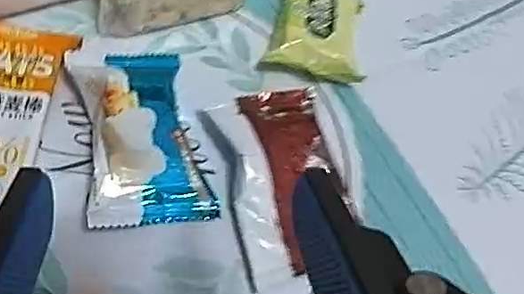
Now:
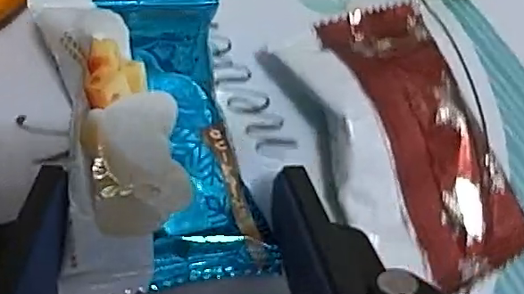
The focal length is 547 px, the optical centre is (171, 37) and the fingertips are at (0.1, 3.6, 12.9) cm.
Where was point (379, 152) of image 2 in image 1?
[265, 182]
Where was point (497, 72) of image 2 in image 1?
[365, 138]
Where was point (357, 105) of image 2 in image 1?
[255, 152]
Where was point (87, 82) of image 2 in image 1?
[103, 103]
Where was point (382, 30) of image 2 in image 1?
[281, 105]
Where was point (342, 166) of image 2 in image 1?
[239, 187]
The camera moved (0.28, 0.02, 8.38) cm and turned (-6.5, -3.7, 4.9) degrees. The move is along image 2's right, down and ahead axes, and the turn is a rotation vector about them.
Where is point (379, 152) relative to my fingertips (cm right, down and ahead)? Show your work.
In image 1: (265, 182)
Lens distortion: too large to triangulate
Depth by eye ≈ 12.5 cm
Right of the camera ≈ 5.1 cm
Down from the camera ≈ 2.8 cm
From the fingertips = (right, down, depth) - fingertips = (5.1, 2.8, 12.5) - (0.1, 3.6, 12.9) = (5.0, -0.8, -0.4) cm
Between the fingers? maybe
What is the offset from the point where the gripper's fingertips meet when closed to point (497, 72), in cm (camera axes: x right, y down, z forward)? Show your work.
In image 1: (365, 138)
Lens distortion: too large to triangulate
Depth by eye ≈ 15.4 cm
Right of the camera ≈ 10.5 cm
Down from the camera ≈ 1.1 cm
From the fingertips = (right, down, depth) - fingertips = (10.5, 1.1, 15.4) - (0.1, 3.6, 12.9) = (10.4, -2.5, 2.5) cm
Between the fingers? no
